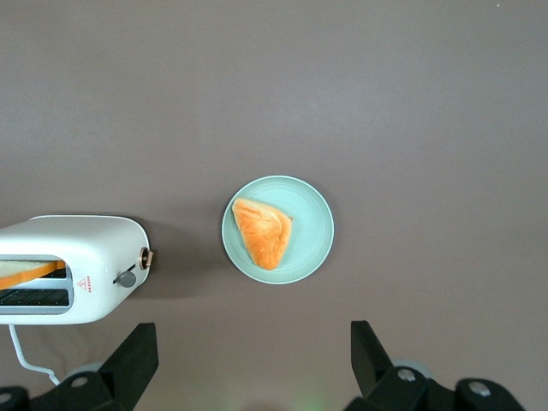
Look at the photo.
Suppose the image is cut down the middle and the two halves trade places. Would the toaster then sit in the left-hand half?
Answer: No.
Turned upside down by a half turn, would the image show the toaster in its right half?
Answer: Yes.
